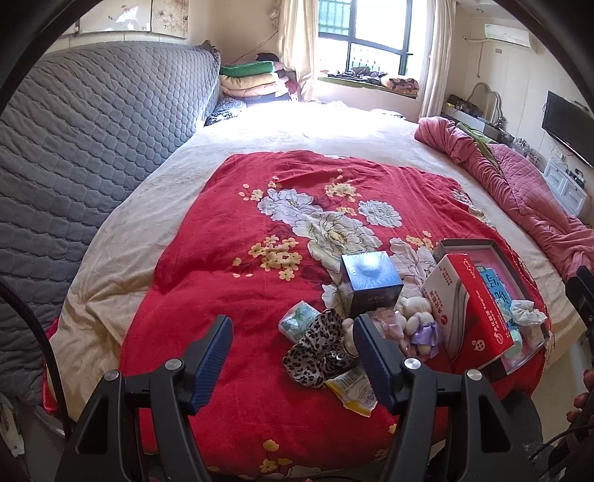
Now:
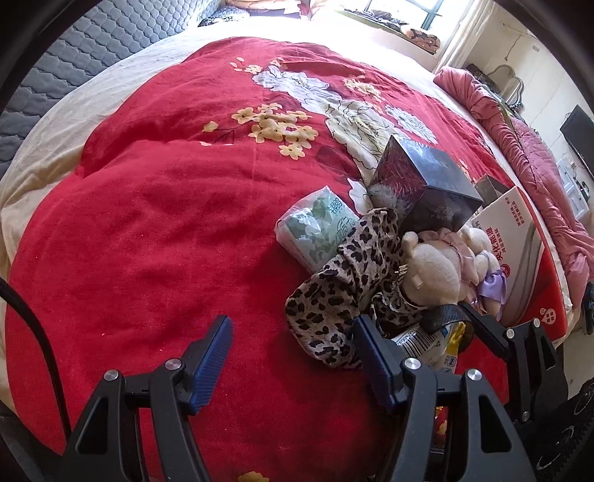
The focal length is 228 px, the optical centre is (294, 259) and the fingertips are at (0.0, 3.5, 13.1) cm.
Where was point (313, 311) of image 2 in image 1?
[295, 361]
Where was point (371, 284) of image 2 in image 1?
[323, 347]
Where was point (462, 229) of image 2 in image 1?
[398, 301]
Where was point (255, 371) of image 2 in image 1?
[271, 389]
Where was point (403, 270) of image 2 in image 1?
[342, 339]
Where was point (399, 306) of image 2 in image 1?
[342, 357]
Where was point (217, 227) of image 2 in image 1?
[250, 326]
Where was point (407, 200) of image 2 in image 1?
[351, 296]
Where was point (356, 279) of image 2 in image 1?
[312, 346]
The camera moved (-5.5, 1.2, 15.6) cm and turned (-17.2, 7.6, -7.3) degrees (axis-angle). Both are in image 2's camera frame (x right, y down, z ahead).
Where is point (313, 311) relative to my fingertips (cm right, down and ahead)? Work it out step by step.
Match in image 1: (295, 361)
Lens distortion: small
With the camera's turn undone = (295, 361) rotated by (17.2, -7.6, 7.3) degrees = (258, 285)
Shift in x = 258 - 313 = -55 px
Pixels from centre = 258 - 294 = -36 px
Depth = (focal length * move right - pixels from centre * move ahead) / shift = (228 * (-5.5) - (-36) * 15.6) / (-55) = (-1254 - (-561.6)) / (-55) = -692.4 / (-55) = 12.6 cm
Right of the camera = (x - centre x) * depth / focal length = (313 - 294) * 12.6 / 228 = 1.1 cm
Down from the camera = (y - centre y) * depth / focal length = (311 - 259) * 12.6 / 228 = 2.9 cm
From the fingertips = (right, down, depth) - fingertips = (1.1, 2.9, 12.6) - (0.0, 3.5, 13.1) = (1.1, -0.6, -0.5) cm
Between the fingers? yes
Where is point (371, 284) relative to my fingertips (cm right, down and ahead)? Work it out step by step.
Match in image 1: (323, 347)
Lens distortion: small
With the camera's turn undone = (323, 347) rotated by (17.2, -7.6, 7.3) degrees = (285, 275)
Shift in x = 285 - 371 = -86 px
Pixels from centre = 285 - 294 = -9 px
Depth = (focal length * move right - pixels from centre * move ahead) / shift = (228 * (-5.5) - (-9) * 15.6) / (-86) = (-1254 - (-140.4)) / (-86) = -1113.6 / (-86) = 12.9 cm
Right of the camera ~ 4.5 cm
Down from the camera ~ 1.5 cm
From the fingertips = (right, down, depth) - fingertips = (4.5, 1.5, 12.9) - (0.0, 3.5, 13.1) = (4.5, -2.0, -0.2) cm
Between the fingers? no
